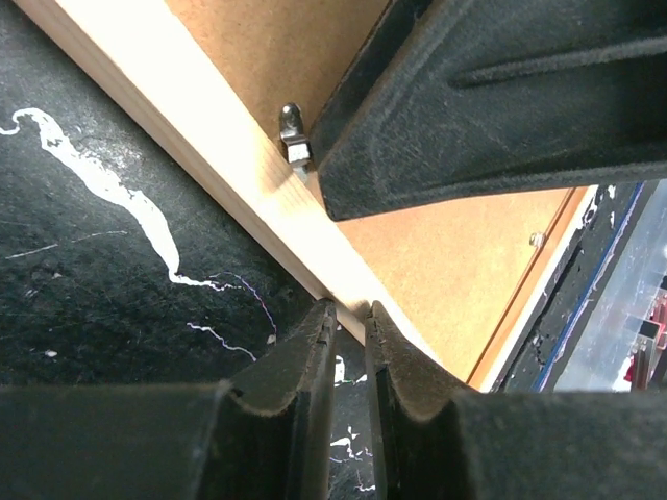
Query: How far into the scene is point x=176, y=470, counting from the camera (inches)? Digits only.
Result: 1.2
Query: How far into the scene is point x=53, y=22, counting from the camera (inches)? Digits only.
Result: 3.3
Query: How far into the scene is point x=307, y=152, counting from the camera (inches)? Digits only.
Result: 4.7
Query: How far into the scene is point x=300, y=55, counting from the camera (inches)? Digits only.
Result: 4.7
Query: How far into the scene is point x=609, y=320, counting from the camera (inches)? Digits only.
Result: 21.6
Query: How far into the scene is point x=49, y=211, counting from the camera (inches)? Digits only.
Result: 3.8
